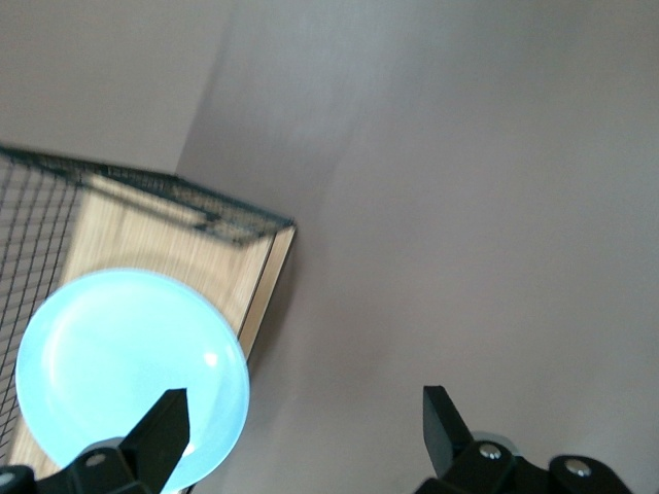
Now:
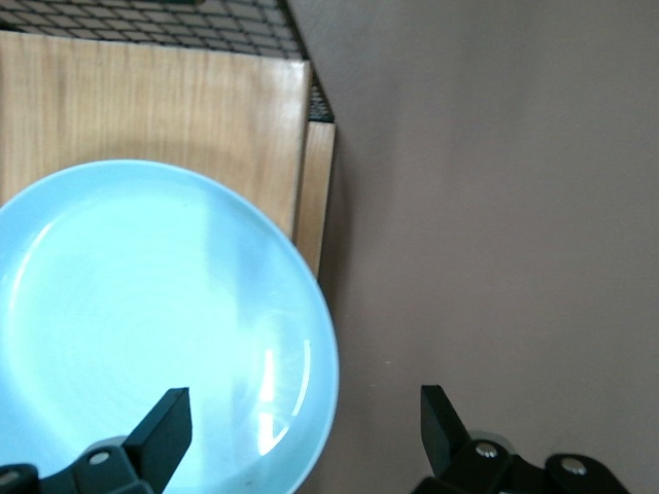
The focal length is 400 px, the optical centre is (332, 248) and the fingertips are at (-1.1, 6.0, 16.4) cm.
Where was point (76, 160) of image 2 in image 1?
[120, 260]
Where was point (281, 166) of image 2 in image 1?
[243, 290]
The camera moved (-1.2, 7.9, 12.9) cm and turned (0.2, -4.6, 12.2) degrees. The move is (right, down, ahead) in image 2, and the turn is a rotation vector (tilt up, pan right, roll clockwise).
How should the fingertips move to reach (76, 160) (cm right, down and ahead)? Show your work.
Same point in image 1: (120, 260)
Lens distortion: small
Corrected for the turn = (120, 260) rotated by (-0.2, 4.6, -12.2) degrees = (166, 300)
Parallax in y = 300 − 160 = 140 px
Pixels from centre = 300 − 248 = 52 px
Depth = (focal length × move down − pixels from centre × move ahead) ÷ parallax = (400 × 7.9 − 52 × 12.9) ÷ 140 = (3160 − 670.8) ÷ 140 = 2489.2 ÷ 140 = 17.8 cm
Right of the camera = (x − centre x) × depth ÷ focal length = (76 − 332) × 17.8 ÷ 400 = -11.4 cm
Down from the camera = (y − centre y) × depth ÷ focal length = (160 − 248) × 17.8 ÷ 400 = -3.9 cm
Offset = (right, down, depth) − fingertips = (-11.4, -3.9, 17.8) − (-1.1, 6.0, 16.4) = (-10.3, -9.9, 1.4) cm
Between the fingers? no
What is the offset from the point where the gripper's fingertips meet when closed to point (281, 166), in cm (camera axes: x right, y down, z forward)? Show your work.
Same point in image 1: (243, 290)
Lens distortion: small
Corrected for the turn = (243, 290) rotated by (-0.2, 4.6, -12.2) degrees = (287, 305)
Parallax in y = 305 − 166 = 139 px
Pixels from centre = 305 − 248 = 57 px
Depth = (focal length × move down − pixels from centre × move ahead) ÷ parallax = (400 × 7.9 − 57 × 12.9) ÷ 139 = (3160 − 735.3) ÷ 139 = 2424.7 ÷ 139 = 17.4 cm
Right of the camera = (x − centre x) × depth ÷ focal length = (281 − 332) × 17.4 ÷ 400 = -2.2 cm
Down from the camera = (y − centre y) × depth ÷ focal length = (166 − 248) × 17.4 ÷ 400 = -3.6 cm
Offset = (right, down, depth) − fingertips = (-2.2, -3.6, 17.4) − (-1.1, 6.0, 16.4) = (-1.1, -9.6, 1.0) cm
Between the fingers? no
